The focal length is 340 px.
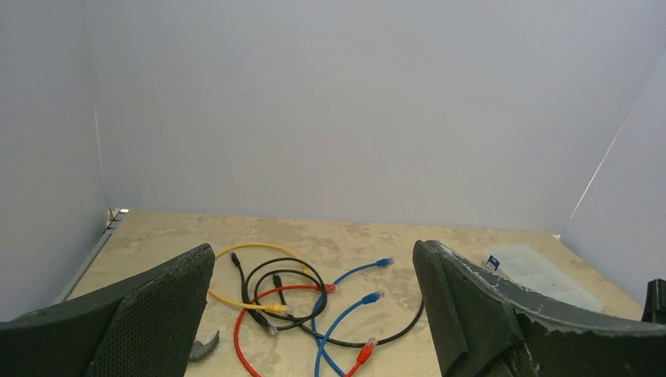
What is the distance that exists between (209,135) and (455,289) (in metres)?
0.671

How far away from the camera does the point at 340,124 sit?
2.375 ft

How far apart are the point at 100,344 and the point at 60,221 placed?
1.999 feet

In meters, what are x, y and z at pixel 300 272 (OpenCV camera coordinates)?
(-0.069, 0.147, 0.612)

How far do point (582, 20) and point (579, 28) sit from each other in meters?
0.015

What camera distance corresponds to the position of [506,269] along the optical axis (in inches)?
27.57

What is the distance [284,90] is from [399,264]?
42.9cm

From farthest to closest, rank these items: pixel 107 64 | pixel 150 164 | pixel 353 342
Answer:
pixel 150 164 → pixel 107 64 → pixel 353 342

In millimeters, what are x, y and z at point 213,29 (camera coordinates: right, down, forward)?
(-225, -292, 603)

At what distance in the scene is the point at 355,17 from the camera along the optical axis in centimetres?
63.2

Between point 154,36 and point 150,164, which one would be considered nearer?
point 154,36

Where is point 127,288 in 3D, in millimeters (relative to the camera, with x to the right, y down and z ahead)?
(-56, 26, 89)

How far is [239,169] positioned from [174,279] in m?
0.651

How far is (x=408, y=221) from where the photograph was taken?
0.873 metres

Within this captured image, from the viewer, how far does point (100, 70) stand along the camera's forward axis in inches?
23.73

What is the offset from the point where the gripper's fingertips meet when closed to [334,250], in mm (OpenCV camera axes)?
(1, 101, 574)

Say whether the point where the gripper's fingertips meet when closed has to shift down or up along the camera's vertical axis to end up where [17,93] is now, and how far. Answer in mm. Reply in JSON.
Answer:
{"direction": "up", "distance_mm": 149}

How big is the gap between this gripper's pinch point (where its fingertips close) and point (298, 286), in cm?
46.8

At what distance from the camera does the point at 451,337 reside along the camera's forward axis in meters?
0.106

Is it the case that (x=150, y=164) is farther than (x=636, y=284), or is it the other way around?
(x=636, y=284)

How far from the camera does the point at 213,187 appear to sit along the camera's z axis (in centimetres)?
74.0

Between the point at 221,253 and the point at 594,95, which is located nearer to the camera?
the point at 221,253

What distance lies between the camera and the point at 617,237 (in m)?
0.834

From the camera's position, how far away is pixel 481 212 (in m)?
0.901

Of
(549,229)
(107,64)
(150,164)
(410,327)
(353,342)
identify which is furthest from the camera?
(549,229)

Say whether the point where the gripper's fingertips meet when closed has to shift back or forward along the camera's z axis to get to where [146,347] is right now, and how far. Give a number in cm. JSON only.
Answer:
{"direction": "back", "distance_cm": 5.8}

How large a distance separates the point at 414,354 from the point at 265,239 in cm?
36.4
